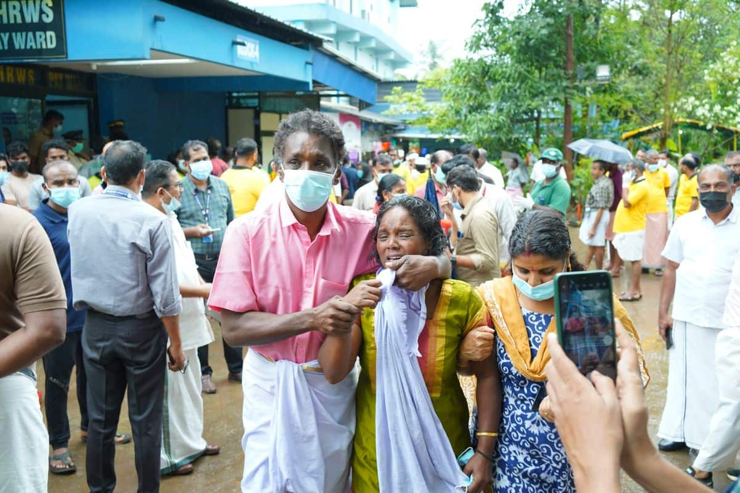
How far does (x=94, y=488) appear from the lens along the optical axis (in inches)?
148

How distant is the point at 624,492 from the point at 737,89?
14566mm

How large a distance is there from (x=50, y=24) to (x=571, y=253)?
19.5ft

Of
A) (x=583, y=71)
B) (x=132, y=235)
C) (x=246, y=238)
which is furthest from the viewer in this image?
(x=583, y=71)

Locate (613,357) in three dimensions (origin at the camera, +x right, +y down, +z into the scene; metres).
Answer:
(0.50, 0.23, 1.37)

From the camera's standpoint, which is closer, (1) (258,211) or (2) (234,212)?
(1) (258,211)

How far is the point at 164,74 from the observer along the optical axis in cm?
1055

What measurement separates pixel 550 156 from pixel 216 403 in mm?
4549

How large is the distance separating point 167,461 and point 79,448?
2.77 feet

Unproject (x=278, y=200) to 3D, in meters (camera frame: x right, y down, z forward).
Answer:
(-0.35, -0.17, 2.54)

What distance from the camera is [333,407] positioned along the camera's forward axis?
239cm

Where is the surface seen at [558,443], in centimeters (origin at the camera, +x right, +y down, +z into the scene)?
(67, 70, 240)

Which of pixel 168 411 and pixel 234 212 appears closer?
pixel 168 411

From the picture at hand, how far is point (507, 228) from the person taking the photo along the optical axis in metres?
5.59

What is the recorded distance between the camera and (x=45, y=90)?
8891 millimetres

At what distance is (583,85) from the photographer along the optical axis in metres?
16.3

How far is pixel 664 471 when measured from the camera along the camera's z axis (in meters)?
1.30

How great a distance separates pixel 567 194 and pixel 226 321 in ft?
19.6

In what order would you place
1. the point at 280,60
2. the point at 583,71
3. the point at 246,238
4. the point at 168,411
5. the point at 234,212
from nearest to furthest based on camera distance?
the point at 246,238
the point at 168,411
the point at 234,212
the point at 280,60
the point at 583,71

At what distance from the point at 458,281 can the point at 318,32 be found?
1239 inches

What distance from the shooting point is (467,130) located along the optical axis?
1694cm

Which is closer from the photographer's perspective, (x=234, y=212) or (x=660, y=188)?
(x=234, y=212)

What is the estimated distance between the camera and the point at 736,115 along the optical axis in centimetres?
1555
